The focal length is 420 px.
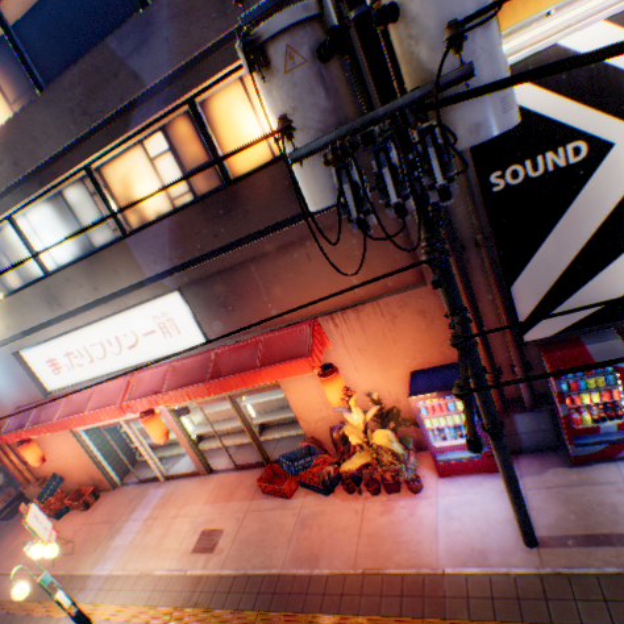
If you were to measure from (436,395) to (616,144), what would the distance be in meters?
4.52

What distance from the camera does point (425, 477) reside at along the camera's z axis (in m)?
8.72

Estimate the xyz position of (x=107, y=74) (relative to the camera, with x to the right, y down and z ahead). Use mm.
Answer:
(-3675, -4216, 7532)

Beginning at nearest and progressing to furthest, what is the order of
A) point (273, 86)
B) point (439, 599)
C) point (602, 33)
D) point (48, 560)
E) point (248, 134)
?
point (273, 86)
point (602, 33)
point (439, 599)
point (248, 134)
point (48, 560)

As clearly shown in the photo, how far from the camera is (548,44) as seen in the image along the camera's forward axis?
592 centimetres

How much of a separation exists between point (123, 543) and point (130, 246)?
25.4 ft

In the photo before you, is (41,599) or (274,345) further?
(41,599)

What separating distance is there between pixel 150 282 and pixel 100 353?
3181mm

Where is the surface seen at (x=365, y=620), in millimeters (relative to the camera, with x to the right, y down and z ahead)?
(833, 4925, 6503)

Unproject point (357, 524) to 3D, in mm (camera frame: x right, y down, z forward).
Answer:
(884, 4266, 8267)

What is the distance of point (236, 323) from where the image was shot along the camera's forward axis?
9511 millimetres

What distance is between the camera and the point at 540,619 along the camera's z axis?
18.8 ft

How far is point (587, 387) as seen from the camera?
7.20m

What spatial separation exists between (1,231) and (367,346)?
33.4 ft

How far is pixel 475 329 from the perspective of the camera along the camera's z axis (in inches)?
299

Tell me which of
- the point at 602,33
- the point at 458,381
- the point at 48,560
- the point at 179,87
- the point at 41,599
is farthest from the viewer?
the point at 48,560

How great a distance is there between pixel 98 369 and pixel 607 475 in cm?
1160

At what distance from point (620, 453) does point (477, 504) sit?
2.50m

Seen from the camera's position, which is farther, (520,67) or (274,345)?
(274,345)

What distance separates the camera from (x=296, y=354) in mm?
8211

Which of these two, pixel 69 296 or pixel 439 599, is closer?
pixel 439 599

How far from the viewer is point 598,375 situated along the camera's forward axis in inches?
280

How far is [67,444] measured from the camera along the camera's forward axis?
12652 millimetres
